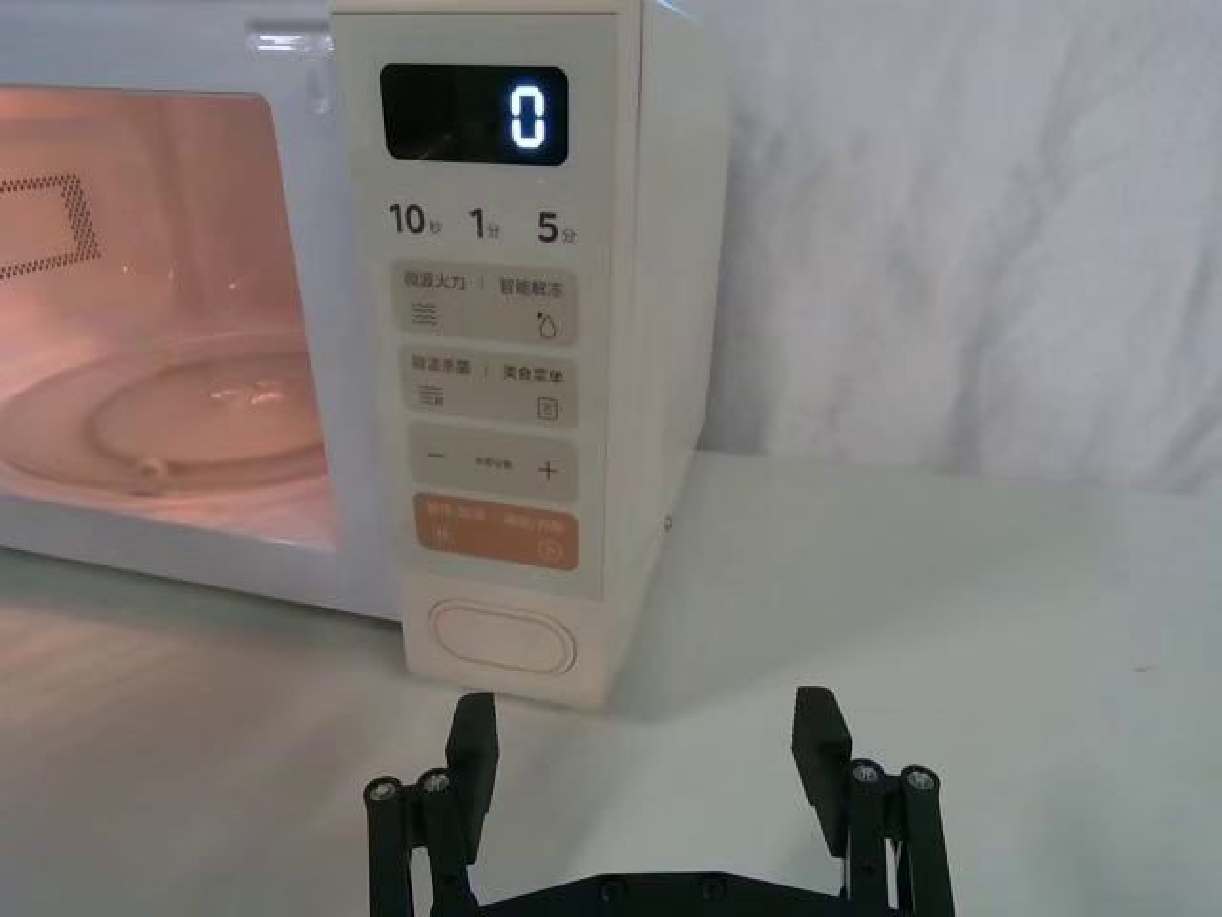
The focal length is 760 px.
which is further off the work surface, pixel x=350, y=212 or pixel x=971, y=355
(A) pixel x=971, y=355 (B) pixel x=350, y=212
B
